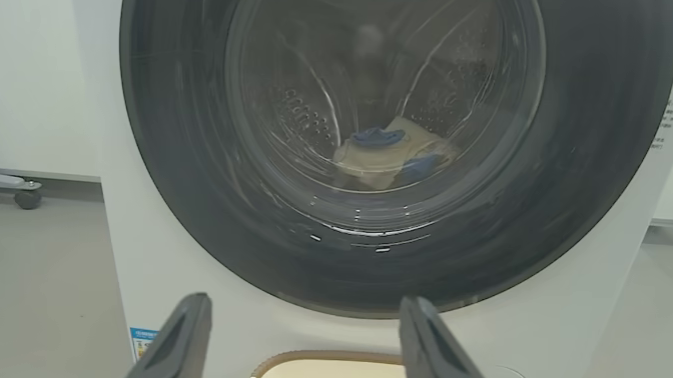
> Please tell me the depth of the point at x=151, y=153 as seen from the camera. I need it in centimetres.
47.4 centimetres.
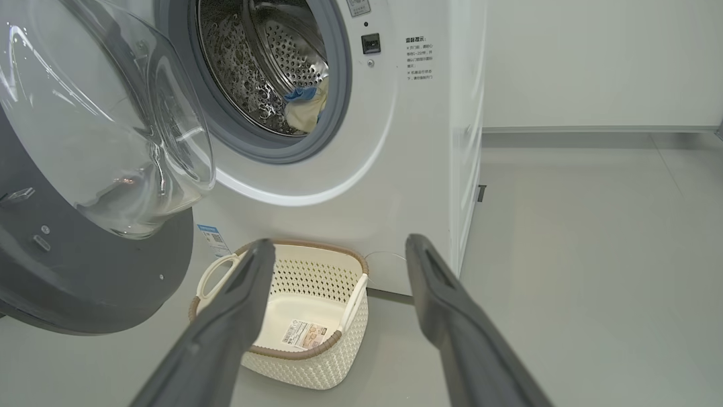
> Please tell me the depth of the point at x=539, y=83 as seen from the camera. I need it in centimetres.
92.0 centimetres.
